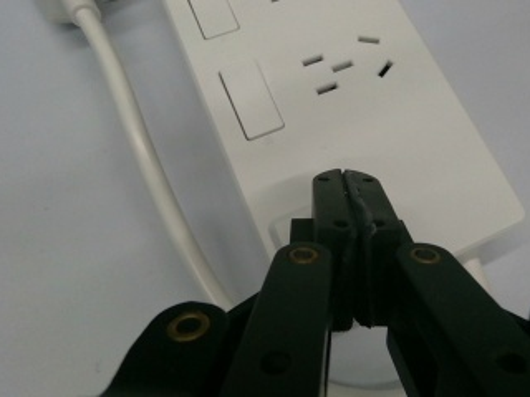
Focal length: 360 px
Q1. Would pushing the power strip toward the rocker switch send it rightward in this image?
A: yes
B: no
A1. B: no

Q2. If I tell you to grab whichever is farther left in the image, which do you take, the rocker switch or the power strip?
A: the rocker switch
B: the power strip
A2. A: the rocker switch

